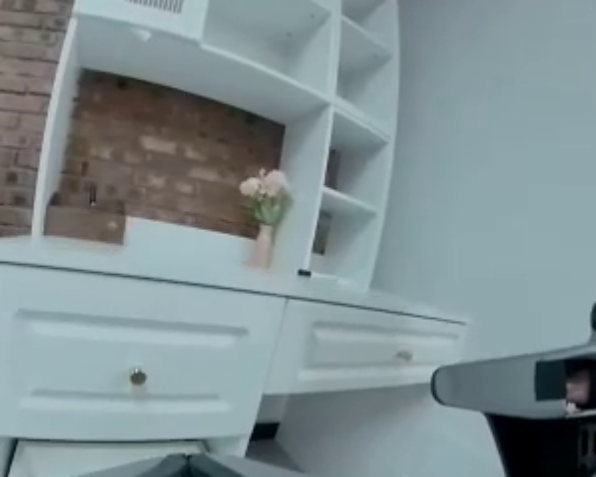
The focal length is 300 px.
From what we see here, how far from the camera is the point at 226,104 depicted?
1.049 meters

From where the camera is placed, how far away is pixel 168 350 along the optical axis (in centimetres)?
31.5

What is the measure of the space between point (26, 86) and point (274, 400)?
145.1 centimetres

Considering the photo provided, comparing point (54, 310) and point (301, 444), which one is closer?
point (54, 310)

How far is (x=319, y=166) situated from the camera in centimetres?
92.5

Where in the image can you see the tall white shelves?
[238,0]

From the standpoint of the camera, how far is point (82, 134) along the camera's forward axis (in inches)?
29.91

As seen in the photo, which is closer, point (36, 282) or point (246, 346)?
point (36, 282)

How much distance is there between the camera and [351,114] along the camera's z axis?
0.976 m

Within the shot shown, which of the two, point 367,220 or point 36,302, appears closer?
point 36,302

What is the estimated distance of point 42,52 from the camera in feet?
2.218

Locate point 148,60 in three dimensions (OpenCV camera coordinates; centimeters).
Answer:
(-35.7, -50.3, 72.3)

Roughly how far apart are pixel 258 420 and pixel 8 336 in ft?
3.695

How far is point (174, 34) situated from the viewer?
24.81 inches

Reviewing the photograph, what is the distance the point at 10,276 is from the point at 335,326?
44.8 cm

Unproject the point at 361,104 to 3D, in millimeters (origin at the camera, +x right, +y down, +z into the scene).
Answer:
(257, -504, 1207)

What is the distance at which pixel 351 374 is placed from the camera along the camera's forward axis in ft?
1.694

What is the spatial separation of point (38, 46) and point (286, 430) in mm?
1687
